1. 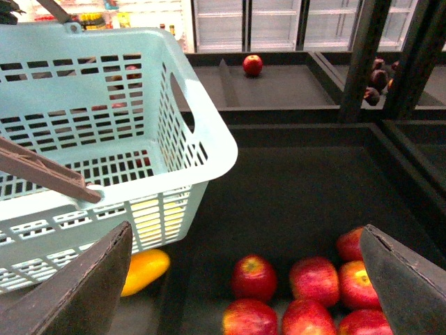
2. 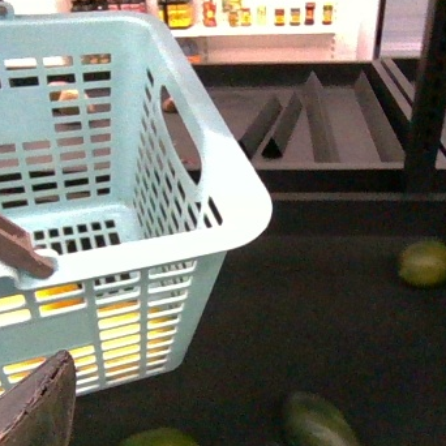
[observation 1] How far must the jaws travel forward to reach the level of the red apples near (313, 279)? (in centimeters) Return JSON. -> {"value_cm": 20.6}
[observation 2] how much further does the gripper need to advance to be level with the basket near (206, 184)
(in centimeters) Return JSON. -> {"value_cm": 23.8}
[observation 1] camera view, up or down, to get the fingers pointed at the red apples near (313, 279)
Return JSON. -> {"value": "down"}
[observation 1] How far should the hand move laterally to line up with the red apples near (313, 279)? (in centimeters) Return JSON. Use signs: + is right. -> {"right_cm": 12.8}
